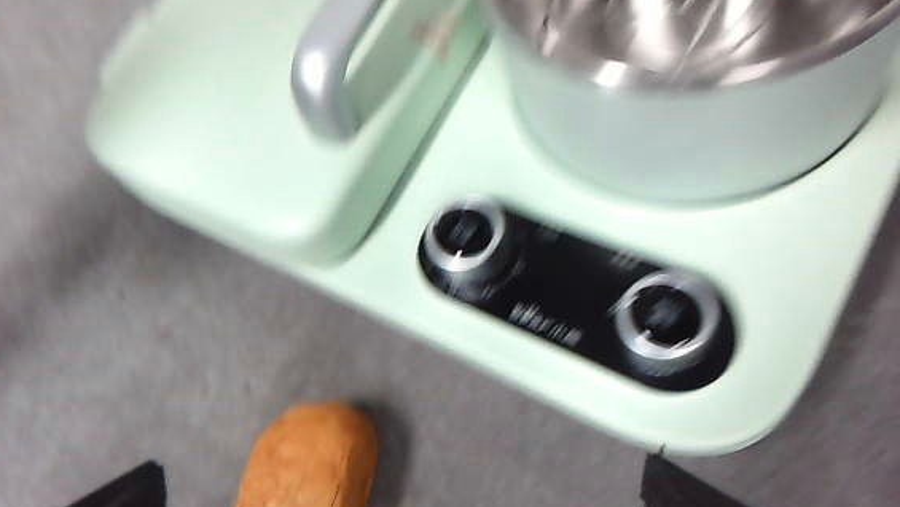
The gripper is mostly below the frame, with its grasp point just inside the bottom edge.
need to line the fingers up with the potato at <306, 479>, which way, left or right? left
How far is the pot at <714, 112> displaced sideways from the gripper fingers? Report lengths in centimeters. 9.9 right
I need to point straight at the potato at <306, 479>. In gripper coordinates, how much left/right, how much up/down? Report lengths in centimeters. 4.2 left, 10.8 down
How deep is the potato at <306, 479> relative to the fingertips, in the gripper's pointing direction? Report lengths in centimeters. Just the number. 15.9
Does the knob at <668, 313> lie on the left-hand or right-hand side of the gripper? right
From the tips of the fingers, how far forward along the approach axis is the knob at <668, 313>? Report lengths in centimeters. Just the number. 13.9
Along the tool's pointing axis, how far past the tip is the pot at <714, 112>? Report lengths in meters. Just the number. 0.134
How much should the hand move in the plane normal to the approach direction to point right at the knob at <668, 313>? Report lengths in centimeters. 9.6 right, 2.3 down
